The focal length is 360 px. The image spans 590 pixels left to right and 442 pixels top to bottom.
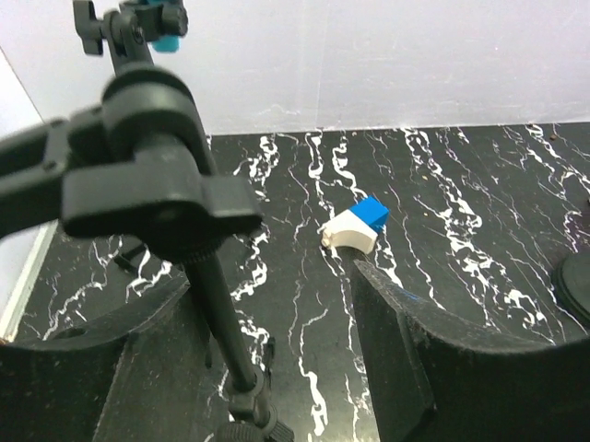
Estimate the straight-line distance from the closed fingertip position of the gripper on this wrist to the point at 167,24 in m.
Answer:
0.17

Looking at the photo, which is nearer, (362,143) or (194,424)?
(194,424)

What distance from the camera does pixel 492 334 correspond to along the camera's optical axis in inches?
2.97

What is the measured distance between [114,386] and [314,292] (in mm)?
340

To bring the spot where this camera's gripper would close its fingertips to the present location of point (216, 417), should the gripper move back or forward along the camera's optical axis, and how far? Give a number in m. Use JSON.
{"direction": "forward", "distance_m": 0.162}

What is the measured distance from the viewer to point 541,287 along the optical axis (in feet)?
1.33

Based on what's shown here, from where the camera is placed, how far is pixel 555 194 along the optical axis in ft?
1.65

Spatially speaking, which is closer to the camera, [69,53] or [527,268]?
[527,268]

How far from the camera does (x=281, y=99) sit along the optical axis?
540mm

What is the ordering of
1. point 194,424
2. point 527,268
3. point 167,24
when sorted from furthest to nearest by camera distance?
point 527,268 > point 194,424 > point 167,24

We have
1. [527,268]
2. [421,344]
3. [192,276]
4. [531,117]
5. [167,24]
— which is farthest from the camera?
[531,117]

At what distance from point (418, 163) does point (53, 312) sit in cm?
50.2

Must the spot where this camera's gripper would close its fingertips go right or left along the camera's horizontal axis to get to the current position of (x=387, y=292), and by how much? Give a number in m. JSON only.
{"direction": "right", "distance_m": 0.031}

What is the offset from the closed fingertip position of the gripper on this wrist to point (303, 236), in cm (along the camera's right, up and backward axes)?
(2.1, 0.3, -29.4)

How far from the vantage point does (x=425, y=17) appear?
0.48m

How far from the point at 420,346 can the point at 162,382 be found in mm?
61

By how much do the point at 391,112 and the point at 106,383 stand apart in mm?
590

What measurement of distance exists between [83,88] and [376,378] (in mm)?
548

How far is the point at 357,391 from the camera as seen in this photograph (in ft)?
1.08

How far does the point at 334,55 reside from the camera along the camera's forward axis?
50.0 cm

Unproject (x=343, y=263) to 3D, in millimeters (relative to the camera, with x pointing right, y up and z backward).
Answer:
(64, -46, -419)

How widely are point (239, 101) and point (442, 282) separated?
1.223 ft

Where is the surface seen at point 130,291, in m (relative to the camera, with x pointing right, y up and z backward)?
(-0.170, -0.073, -0.388)

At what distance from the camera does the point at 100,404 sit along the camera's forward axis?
0.06m

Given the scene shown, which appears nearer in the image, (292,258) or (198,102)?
(292,258)

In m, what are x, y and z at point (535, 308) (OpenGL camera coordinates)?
(0.268, -0.091, -0.387)

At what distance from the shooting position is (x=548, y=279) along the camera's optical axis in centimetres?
41.2
